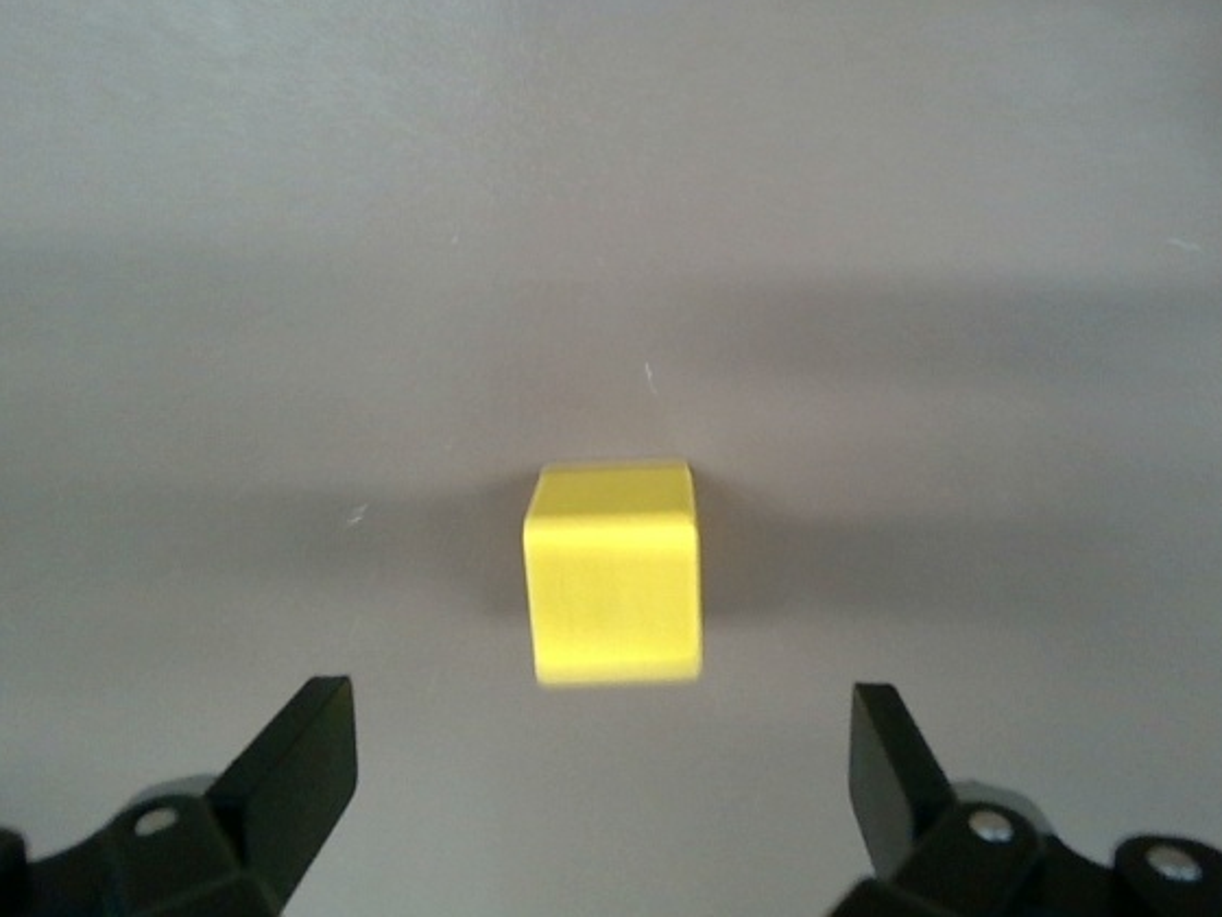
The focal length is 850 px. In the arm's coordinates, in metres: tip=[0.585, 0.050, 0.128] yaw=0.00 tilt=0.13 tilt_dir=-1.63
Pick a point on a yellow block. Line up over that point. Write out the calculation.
Yellow block: pixel (609, 525)
Spot straight below the gripper: (628, 534)
Error right in the image ≈ -0.005 m
Error up in the image ≈ 0.002 m
Image right, in the arm's axes = (cos(yaw), sin(yaw)) = (cos(0.00), sin(0.00)) = (1.000, 0.000)
Image up, in the arm's axes = (-sin(yaw), cos(yaw)) = (0.000, 1.000)
Move = error right × image right + error up × image up = -0.005 × (1.000, 0.000) + 0.002 × (0.000, 1.000) = (-0.005, 0.002) m
Goal = tip + move = (0.585, 0.050) + (-0.005, 0.002) = (0.580, 0.052) m
Length of the move = √((-0.005)² + 0.002²) = 0.005 m
Lined up before the move (within 0.02 m)? 0.005 < 0.02, so yes
